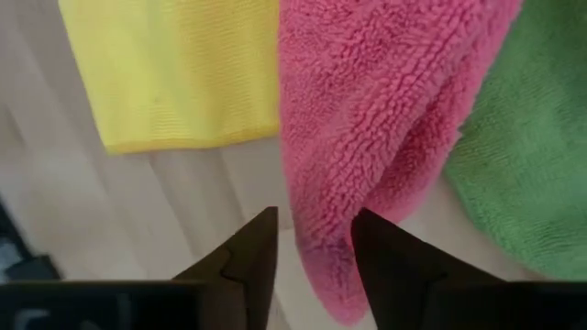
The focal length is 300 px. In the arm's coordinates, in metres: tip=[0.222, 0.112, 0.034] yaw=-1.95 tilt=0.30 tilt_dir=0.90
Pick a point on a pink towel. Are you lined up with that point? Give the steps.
Pink towel: pixel (386, 60)
Spot straight below the gripper: (319, 218)
Gap right in the picture ≈ 0.018 m
Gap up in the picture ≈ 0.055 m
Picture right, in the arm's axes = (cos(yaw), sin(yaw)) = (cos(-1.95), sin(-1.95)) = (-0.370, -0.929)
Picture up, in the arm's axes = (-sin(yaw), cos(yaw)) = (0.929, -0.370)
Move = gap right · picture right + gap up · picture up = 0.018 · (-0.370, -0.929) + 0.055 · (0.929, -0.370) = (0.044, -0.037) m
New position = tip + move = (0.222, 0.112) + (0.044, -0.037) = (0.266, 0.075) m
Length of the move = √(0.044² + (-0.037)²) = 0.057 m
Lined up (within 0.02 m)? 0.057 ≥ 0.02, so no
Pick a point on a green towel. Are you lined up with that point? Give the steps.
Green towel: pixel (516, 168)
Spot straight below the gripper: (319, 218)
Gap right in the picture ≈ 0.073 m
Gap up in the picture ≈ 0.015 m
Picture right, in the arm's axes = (cos(yaw), sin(yaw)) = (cos(-1.95), sin(-1.95)) = (-0.370, -0.929)
Picture up, in the arm's axes = (-sin(yaw), cos(yaw)) = (0.929, -0.370)
Move = gap right · picture right + gap up · picture up = 0.073 · (-0.370, -0.929) + 0.015 · (0.929, -0.370) = (-0.013, -0.073) m
New position = tip + move = (0.222, 0.112) + (-0.013, -0.073) = (0.209, 0.039) m
Length of the move = √((-0.013)² + (-0.073)²) = 0.074 m
Lined up (within 0.02 m)? 0.074 ≥ 0.02, so no
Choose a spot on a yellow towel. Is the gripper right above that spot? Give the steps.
Yellow towel: pixel (176, 56)
Spot straight below the gripper: (319, 218)
Gap right in the picture ≈ -0.080 m
Gap up in the picture ≈ 0.061 m
Picture right, in the arm's axes = (cos(yaw), sin(yaw)) = (cos(-1.95), sin(-1.95)) = (-0.370, -0.929)
Picture up, in the arm's axes = (-sin(yaw), cos(yaw)) = (0.929, -0.370)
Move = gap right · picture right + gap up · picture up = -0.080 · (-0.370, -0.929) + 0.061 · (0.929, -0.370) = (0.086, 0.052) m
New position = tip + move = (0.222, 0.112) + (0.086, 0.052) = (0.308, 0.164) m
Length of the move = √(0.086² + 0.052²) = 0.100 m
Lined up (within 0.02 m)? 0.100 ≥ 0.02, so no
